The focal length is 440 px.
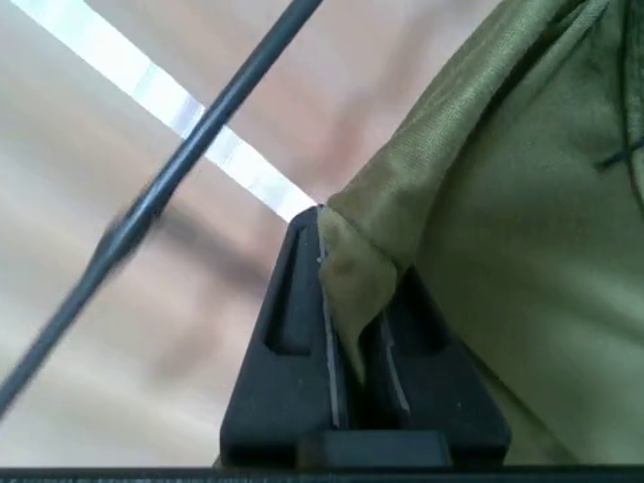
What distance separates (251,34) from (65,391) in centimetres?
62.2

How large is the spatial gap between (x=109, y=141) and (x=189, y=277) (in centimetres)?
23.5

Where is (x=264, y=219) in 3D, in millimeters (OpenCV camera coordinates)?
(-93, -36, 703)

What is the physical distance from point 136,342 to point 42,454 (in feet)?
0.803

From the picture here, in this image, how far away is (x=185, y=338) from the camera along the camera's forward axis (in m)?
0.735

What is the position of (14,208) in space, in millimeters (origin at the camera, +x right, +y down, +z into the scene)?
(-403, -43, 552)

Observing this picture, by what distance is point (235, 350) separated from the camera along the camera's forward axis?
30.36 inches

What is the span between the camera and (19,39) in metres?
0.503

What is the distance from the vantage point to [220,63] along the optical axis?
60.4 centimetres

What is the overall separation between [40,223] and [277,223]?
1.098ft

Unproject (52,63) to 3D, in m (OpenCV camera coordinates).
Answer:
(-0.333, -0.220, 0.524)

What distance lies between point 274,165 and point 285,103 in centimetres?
9.3

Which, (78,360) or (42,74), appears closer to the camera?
(42,74)

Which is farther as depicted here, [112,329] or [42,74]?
[112,329]

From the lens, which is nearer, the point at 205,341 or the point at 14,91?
the point at 14,91

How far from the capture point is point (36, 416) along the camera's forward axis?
67.6 cm

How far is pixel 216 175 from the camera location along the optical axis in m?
0.647

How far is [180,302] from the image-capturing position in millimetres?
697

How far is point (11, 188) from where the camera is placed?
0.541 meters

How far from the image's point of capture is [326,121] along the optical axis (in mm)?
689

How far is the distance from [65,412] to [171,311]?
0.242m
